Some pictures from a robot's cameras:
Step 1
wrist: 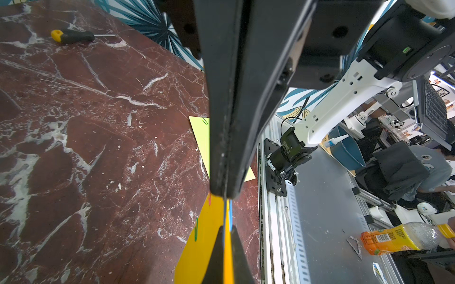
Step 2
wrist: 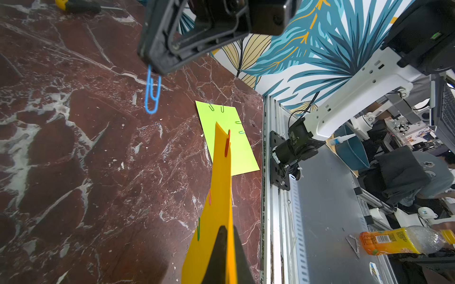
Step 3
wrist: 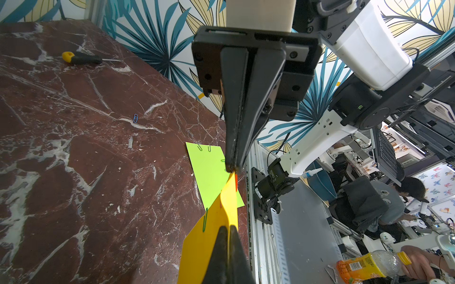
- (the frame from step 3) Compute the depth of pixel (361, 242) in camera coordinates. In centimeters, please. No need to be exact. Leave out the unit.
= 85
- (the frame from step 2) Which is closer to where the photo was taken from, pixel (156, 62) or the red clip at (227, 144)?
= pixel (156, 62)
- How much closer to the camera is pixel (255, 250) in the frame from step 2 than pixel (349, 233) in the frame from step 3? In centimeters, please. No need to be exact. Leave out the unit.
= 48
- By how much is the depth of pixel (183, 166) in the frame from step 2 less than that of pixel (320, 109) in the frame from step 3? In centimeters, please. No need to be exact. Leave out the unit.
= 39
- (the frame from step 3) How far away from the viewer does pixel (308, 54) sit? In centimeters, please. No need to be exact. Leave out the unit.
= 12
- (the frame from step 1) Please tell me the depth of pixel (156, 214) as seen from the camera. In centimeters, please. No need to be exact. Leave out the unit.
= 29
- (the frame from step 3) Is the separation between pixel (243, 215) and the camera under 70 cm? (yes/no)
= yes
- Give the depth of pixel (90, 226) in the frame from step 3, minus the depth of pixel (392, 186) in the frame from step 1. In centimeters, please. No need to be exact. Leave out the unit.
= -161
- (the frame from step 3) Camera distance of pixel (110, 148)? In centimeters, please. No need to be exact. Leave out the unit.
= 33
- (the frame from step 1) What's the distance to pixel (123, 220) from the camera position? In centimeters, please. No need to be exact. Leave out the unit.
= 26
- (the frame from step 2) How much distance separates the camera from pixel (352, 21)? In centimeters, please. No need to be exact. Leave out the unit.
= 50
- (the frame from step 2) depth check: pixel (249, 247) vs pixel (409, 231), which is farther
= pixel (409, 231)
